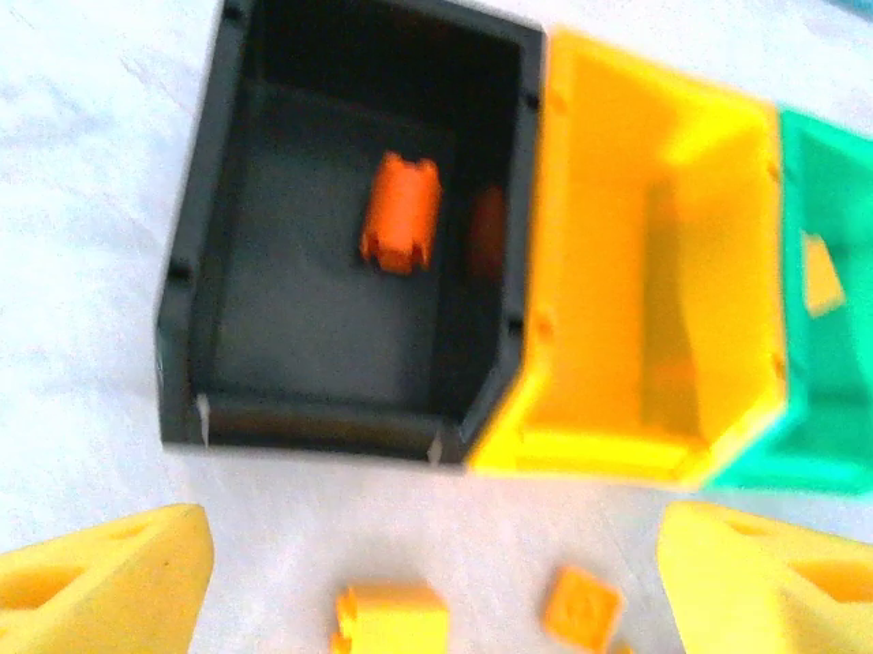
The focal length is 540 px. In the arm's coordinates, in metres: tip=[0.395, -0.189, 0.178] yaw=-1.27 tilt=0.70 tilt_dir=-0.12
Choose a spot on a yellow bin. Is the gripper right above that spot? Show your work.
Yellow bin: at (641, 450)
Where the gripper would land: (315, 466)
Gap right in the image: about 0.138 m
Gap up in the image: about 0.006 m
Image right, in the arm's axes = (cos(yaw), sin(yaw)) = (cos(-1.27), sin(-1.27)) = (0.296, -0.955)
Image up, in the arm's axes = (-sin(yaw), cos(yaw)) = (0.955, 0.296)
Move = gap right * image right + gap up * image up = 0.138 * (0.296, -0.955) + 0.006 * (0.955, 0.296) = (0.047, -0.130) m
Target = tip + move = (0.395, -0.189) + (0.047, -0.130) = (0.442, -0.319) m
Distance to move = sqrt(0.047^2 + (-0.130)^2) = 0.138 m
Lined up (within 0.02 m)? 0.138 >= 0.02, so no
